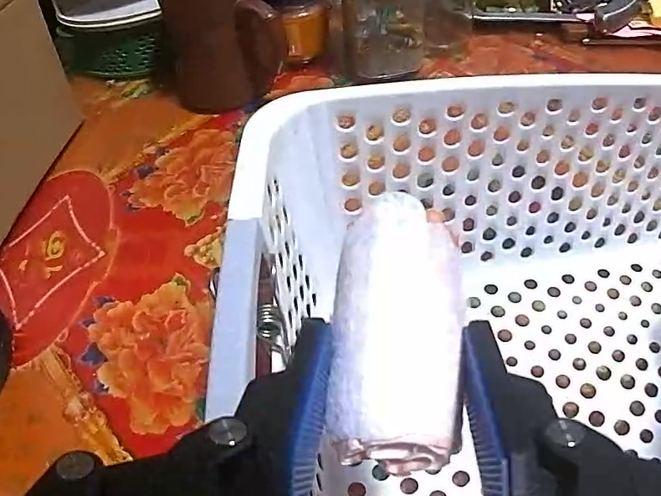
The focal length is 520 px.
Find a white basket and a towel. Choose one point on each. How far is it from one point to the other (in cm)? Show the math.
White basket: pixel (624, 217), depth ~ 26.9 cm
Towel: pixel (391, 409), depth ~ 10.0 cm
Difference in the image plane ~ 13.4 cm
Depth difference = 26.9 - 10.0 = 16.9 cm
Straight-line distance = sqrt(difference in the image plane**2 + depth difference**2) = sqrt(13.4**2 + 16.9**2) = 21.6 cm
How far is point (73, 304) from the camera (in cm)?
26.7
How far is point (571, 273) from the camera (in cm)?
27.7
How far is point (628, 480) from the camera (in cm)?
6.2
